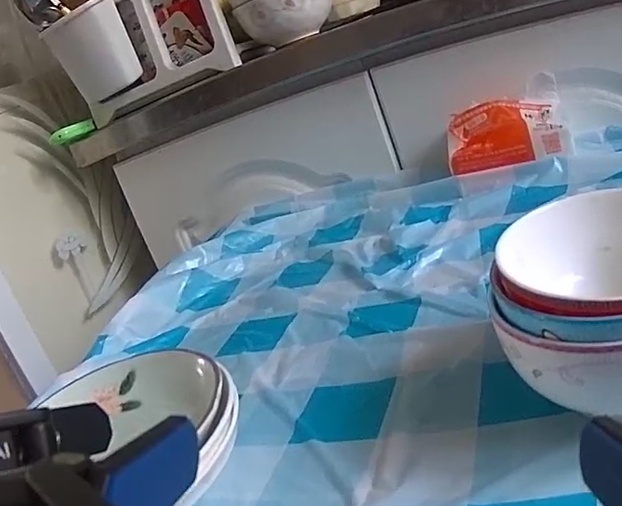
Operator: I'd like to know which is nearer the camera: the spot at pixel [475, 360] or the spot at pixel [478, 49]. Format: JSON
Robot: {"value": "spot at pixel [475, 360]"}
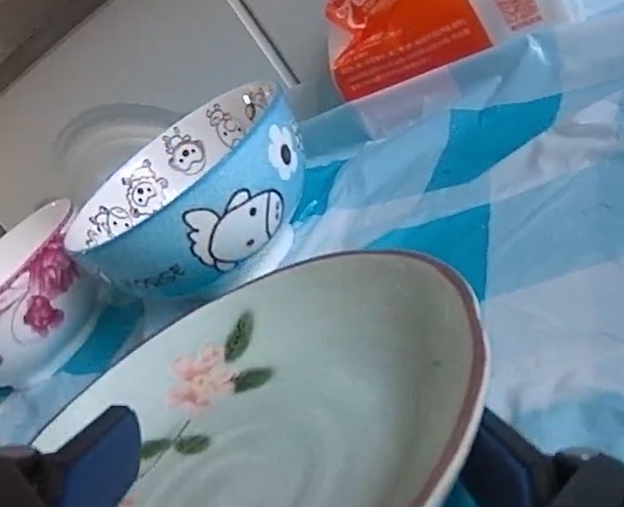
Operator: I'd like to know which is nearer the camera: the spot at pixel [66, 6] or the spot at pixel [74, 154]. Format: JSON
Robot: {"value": "spot at pixel [66, 6]"}
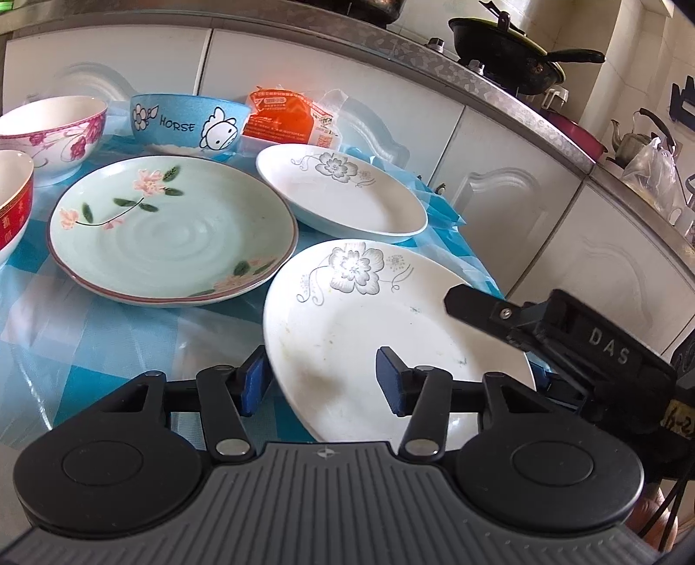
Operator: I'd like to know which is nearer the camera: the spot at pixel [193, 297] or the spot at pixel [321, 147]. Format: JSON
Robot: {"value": "spot at pixel [193, 297]"}
